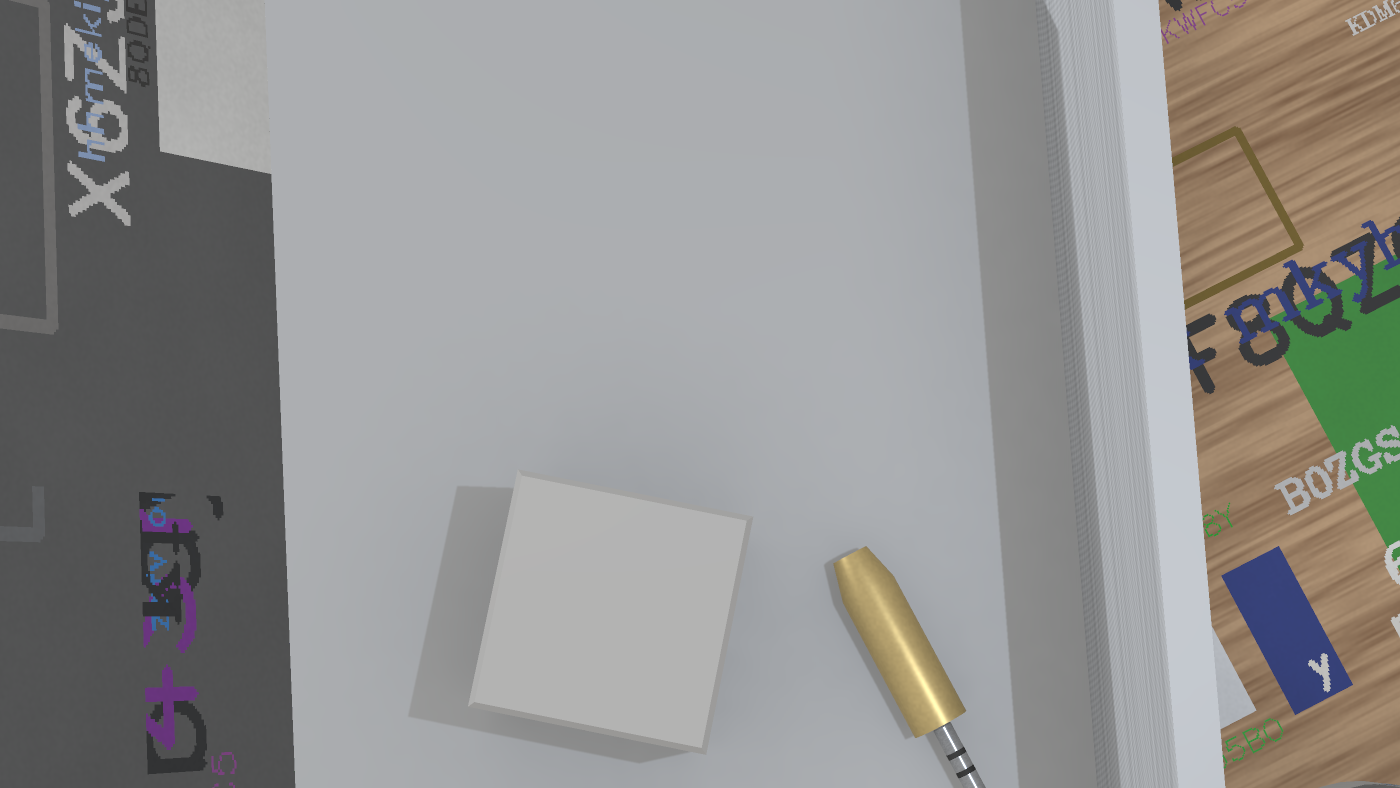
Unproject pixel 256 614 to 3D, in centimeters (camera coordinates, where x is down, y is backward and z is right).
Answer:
(2.9, -31.9, -5.8)

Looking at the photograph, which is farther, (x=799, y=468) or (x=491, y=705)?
(x=799, y=468)

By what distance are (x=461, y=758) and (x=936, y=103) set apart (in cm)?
14.8

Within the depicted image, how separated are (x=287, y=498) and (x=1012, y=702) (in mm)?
136

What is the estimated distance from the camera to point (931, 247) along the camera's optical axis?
0.45 metres

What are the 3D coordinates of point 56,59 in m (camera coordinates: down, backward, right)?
(-0.042, -0.303, -0.080)

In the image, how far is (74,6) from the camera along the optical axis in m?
0.31

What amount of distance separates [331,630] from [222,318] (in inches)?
4.99

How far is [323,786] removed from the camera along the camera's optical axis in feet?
1.42

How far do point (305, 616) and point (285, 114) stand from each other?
9.2 centimetres

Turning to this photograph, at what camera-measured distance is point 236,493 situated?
0.32 metres

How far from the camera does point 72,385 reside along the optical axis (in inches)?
11.76

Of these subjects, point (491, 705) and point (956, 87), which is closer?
point (491, 705)

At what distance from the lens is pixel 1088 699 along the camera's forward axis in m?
0.44

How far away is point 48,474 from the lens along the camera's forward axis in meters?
0.29

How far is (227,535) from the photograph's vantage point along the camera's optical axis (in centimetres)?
31.7
